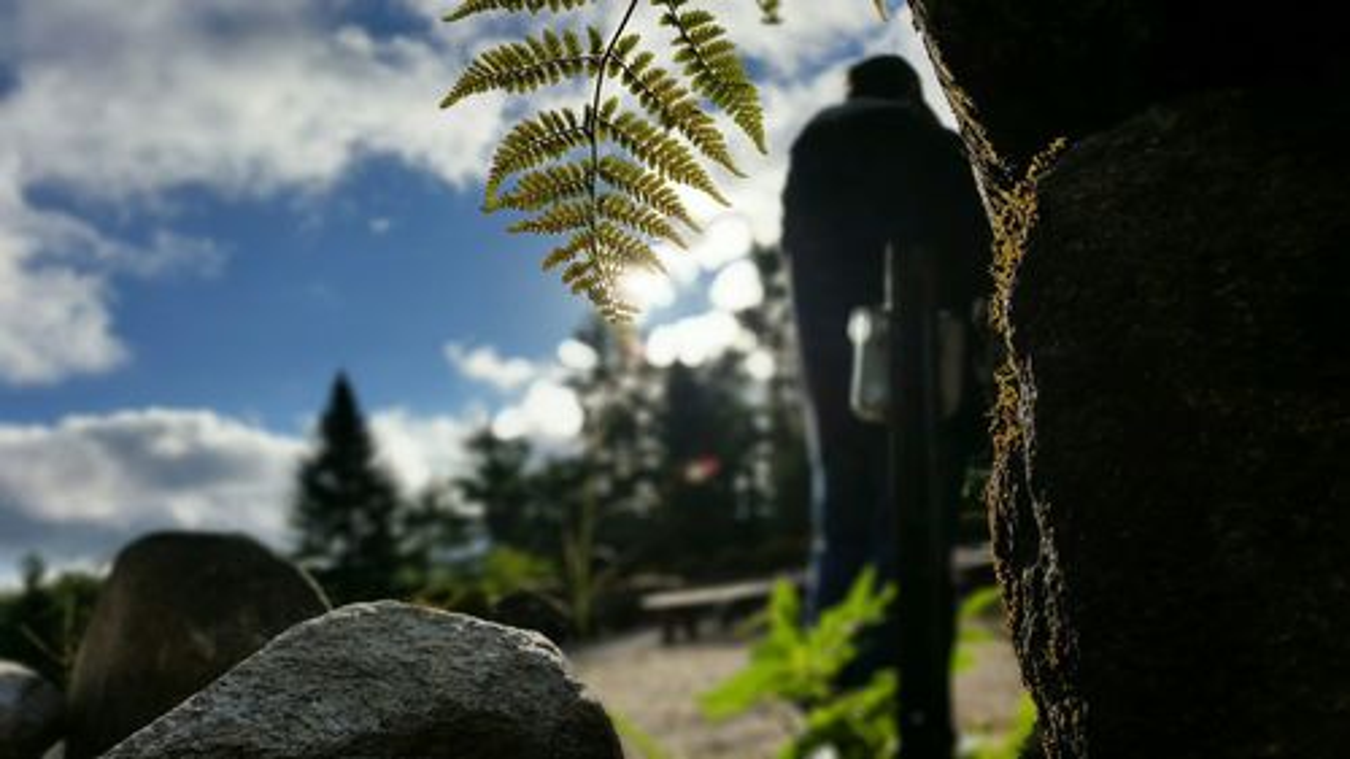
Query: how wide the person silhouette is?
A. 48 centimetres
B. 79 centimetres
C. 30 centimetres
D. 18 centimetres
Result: A
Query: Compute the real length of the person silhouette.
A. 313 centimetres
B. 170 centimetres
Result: B
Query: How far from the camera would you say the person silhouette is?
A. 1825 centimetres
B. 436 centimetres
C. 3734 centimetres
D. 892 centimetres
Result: B
